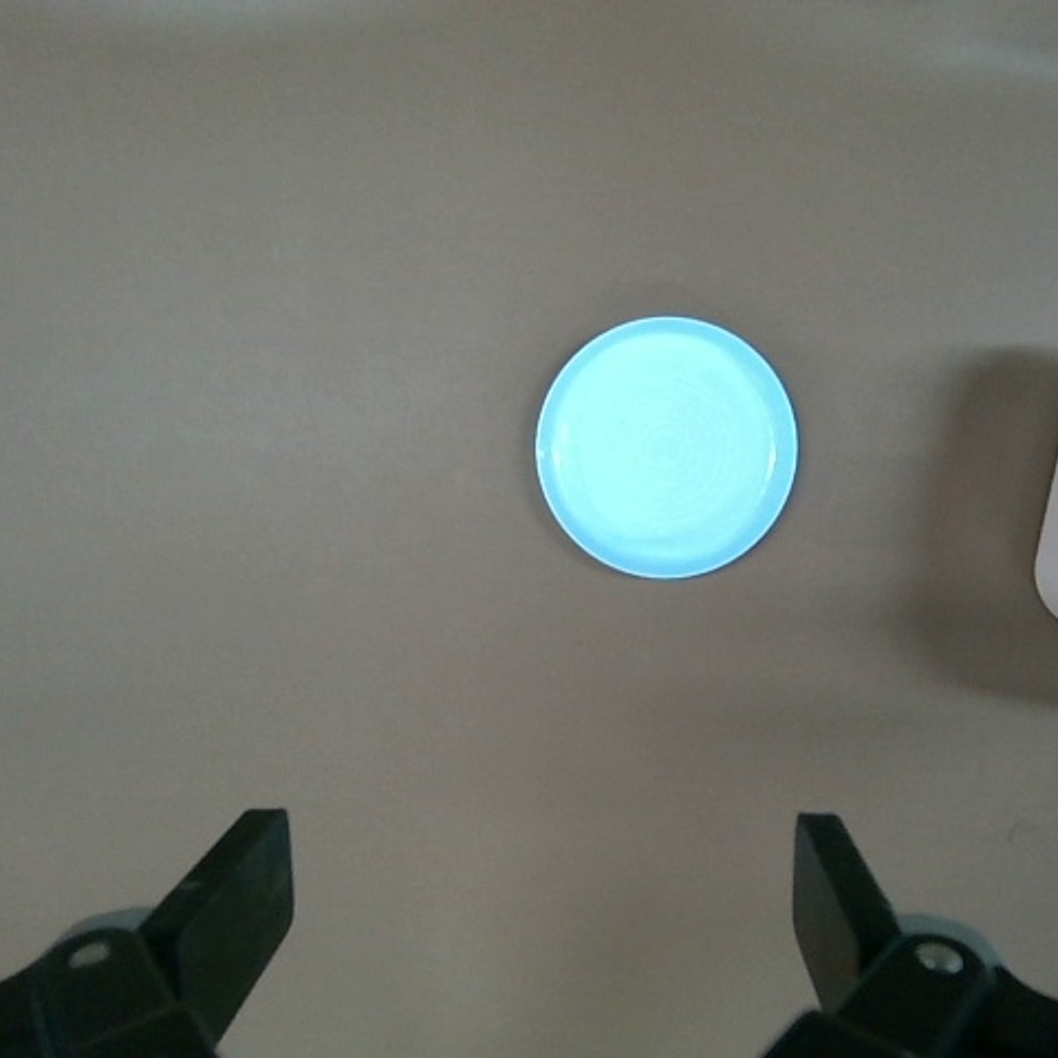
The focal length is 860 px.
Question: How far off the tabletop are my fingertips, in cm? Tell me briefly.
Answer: The fingertips are 47.0 centimetres off the tabletop.

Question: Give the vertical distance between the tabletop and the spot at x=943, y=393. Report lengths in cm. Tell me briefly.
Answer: Measured up from the tabletop, the spot at x=943, y=393 is at 0.0 centimetres.

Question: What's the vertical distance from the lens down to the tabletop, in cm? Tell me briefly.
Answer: The camera is 63.0 centimetres above the tabletop.

